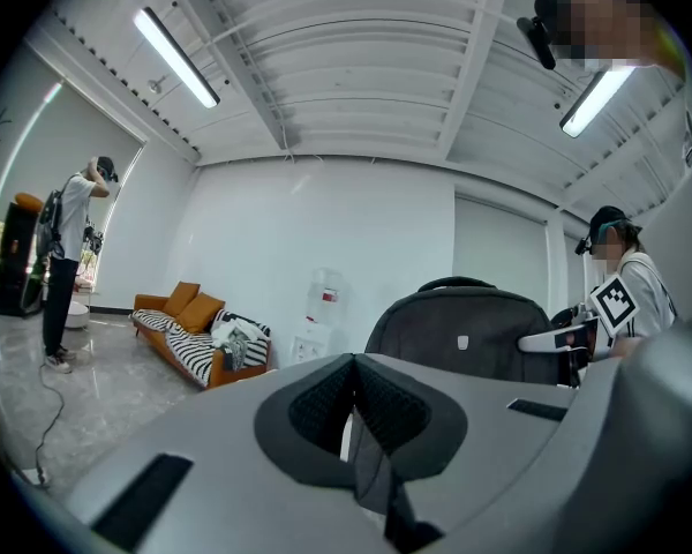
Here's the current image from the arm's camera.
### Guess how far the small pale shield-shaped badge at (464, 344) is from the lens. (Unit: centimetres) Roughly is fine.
24 cm.

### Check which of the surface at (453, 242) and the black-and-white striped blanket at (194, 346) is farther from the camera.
The surface at (453, 242).

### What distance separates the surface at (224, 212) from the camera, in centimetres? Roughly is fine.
198 cm.

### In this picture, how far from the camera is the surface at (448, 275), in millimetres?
1486 mm.

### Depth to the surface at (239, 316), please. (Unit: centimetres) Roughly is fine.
168 cm.

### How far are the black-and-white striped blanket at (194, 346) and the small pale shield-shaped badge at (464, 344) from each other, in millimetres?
1806 mm.

